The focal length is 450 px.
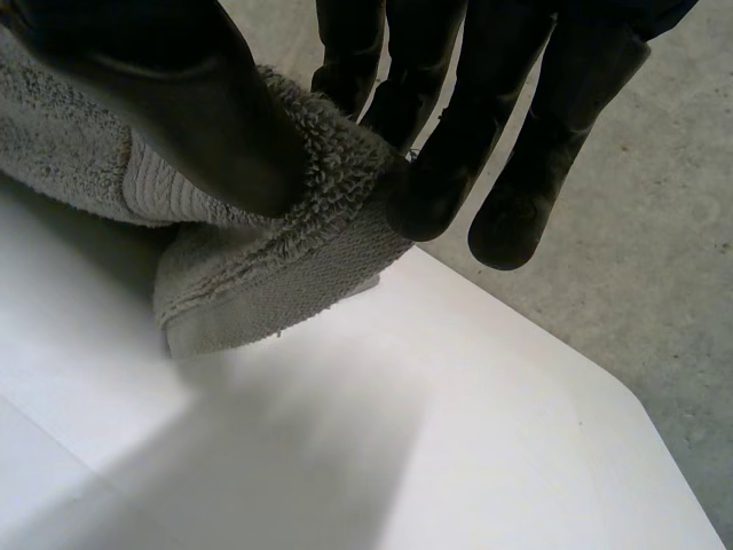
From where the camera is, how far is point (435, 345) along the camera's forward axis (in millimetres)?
361

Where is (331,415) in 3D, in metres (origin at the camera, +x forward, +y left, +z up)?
(0.222, 0.015, -0.071)

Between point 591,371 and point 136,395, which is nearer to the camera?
point 136,395

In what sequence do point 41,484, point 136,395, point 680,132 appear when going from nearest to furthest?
point 41,484 < point 136,395 < point 680,132

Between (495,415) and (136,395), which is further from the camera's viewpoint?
(495,415)

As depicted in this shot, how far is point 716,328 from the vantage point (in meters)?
0.564

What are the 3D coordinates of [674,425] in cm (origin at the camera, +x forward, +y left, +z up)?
(60.3, -42.1, -20.9)

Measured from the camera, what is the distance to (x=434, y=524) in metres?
0.197

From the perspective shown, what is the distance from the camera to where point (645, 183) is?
554mm

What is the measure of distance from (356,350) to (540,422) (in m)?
0.162

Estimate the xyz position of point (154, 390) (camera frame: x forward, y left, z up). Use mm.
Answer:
(180, 84, -48)

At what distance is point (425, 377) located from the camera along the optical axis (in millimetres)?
304

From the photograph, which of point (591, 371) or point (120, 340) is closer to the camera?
point (120, 340)

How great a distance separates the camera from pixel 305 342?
266 mm

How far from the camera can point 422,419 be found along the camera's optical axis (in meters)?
0.258

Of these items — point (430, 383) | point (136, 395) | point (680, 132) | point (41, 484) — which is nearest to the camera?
point (41, 484)

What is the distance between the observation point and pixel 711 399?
0.583 metres

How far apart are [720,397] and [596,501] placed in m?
0.427

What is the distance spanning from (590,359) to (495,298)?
0.155m

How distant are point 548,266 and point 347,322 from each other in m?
0.395

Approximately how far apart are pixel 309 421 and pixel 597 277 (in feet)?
1.677

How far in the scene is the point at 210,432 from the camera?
0.178 metres
